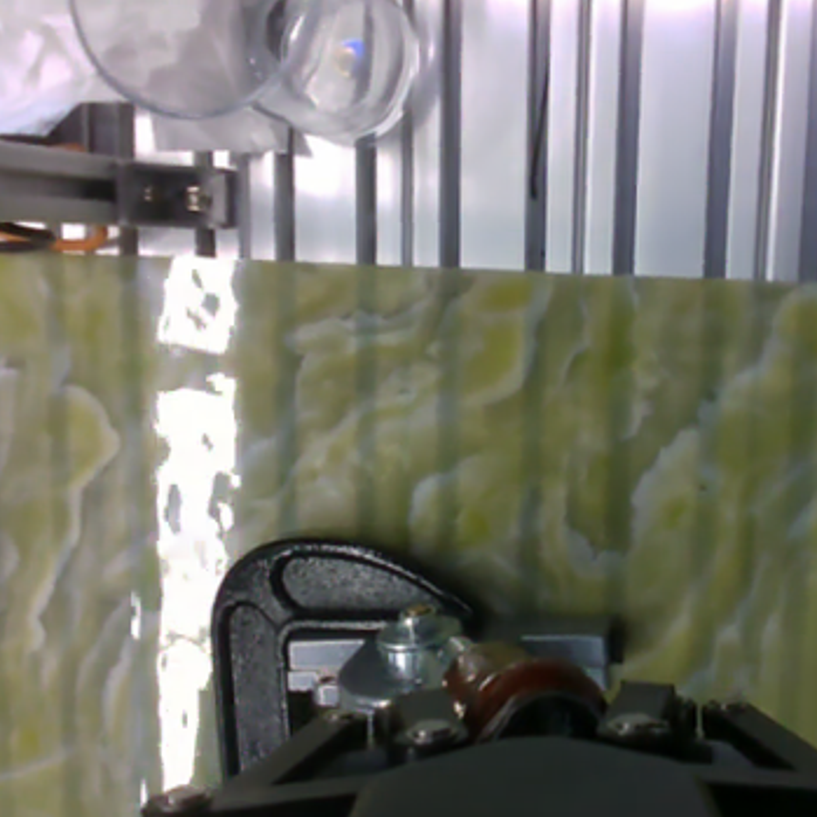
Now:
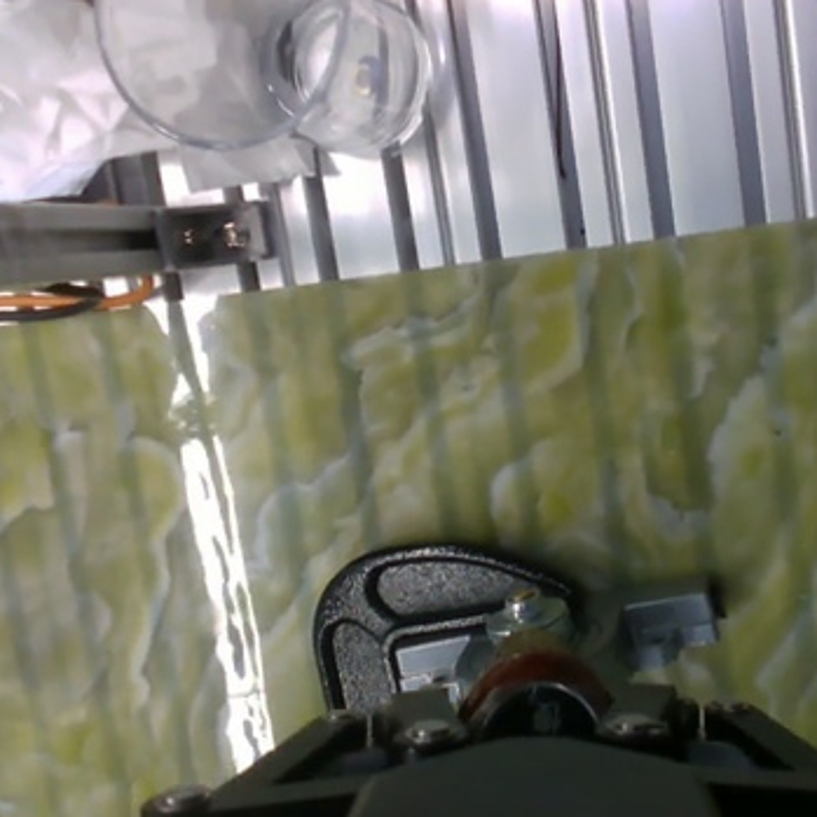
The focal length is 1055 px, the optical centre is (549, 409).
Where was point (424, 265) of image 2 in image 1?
[381, 261]
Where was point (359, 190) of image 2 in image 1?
[328, 175]
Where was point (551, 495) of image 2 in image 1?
[470, 512]
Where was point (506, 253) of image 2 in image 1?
[464, 264]
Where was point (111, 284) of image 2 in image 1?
[67, 227]
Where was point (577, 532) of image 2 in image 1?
[489, 553]
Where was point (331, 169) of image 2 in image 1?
[304, 150]
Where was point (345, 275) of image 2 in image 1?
[301, 257]
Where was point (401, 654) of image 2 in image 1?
[294, 647]
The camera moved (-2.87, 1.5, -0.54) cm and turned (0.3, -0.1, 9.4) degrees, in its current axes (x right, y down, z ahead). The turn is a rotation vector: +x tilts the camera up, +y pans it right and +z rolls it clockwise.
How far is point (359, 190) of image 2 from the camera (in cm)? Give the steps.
Match in image 1: (328, 175)
Lens distortion: small
Corrected for the turn = (328, 175) rotated by (-0.3, 0.1, -9.4) degrees = (295, 220)
Shift in x = 295 − 359 = -64 px
Pixels from centre = 295 − 549 = -254 px
Depth = (focal length × move right − pixels from centre × move ahead) ÷ shift = (1055 × (-2.87) − (-254) × (-0.54)) ÷ (-64) = (-3027.85 − 137.16) ÷ (-64) = -3165.01 ÷ (-64) = 49.5 cm
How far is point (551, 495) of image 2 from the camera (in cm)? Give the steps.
Match in image 1: (470, 512)
Lens distortion: small
Corrected for the turn = (470, 512) rotated by (-0.3, 0.1, -9.4) degrees = (490, 529)
Shift in x = 490 − 551 = -61 px
Pixels from centre = 490 − 549 = -59 px
Depth = (focal length × move right − pixels from centre × move ahead) ÷ shift = (1055 × (-2.87) − (-59) × (-0.54)) ÷ (-61) = (-3027.85 − 31.86) ÷ (-61) = -3059.71 ÷ (-61) = 50.2 cm
